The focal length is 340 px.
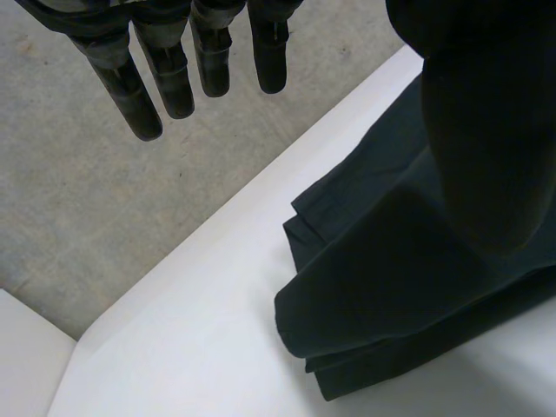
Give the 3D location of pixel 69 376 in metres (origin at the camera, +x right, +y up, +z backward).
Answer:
(-0.316, -0.250, -0.511)

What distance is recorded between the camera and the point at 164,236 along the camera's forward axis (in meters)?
0.669

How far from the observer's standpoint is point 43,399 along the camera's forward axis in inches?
18.89

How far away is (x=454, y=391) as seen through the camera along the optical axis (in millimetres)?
159

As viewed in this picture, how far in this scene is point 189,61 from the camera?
616 millimetres

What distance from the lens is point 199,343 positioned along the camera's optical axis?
0.333 m

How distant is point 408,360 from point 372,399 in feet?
0.093

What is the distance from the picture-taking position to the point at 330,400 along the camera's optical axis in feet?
0.637

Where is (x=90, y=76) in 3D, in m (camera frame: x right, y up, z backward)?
(-0.319, 0.229, -0.574)

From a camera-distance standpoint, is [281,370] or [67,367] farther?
[67,367]

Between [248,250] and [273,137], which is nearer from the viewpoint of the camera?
[248,250]

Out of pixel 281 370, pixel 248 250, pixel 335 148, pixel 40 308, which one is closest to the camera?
pixel 281 370

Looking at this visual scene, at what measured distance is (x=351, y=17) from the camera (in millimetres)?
699

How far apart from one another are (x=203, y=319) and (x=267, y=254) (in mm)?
97

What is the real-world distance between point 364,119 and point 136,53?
406 mm

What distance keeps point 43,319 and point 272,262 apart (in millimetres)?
509

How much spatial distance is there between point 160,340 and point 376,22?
0.728 meters

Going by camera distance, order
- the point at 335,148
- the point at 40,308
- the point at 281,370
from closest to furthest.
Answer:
1. the point at 281,370
2. the point at 335,148
3. the point at 40,308

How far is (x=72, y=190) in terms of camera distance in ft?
1.968

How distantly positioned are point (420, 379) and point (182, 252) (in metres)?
0.514

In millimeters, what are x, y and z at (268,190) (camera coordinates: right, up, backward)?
(-16, 34, -567)

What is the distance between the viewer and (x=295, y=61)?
0.681m
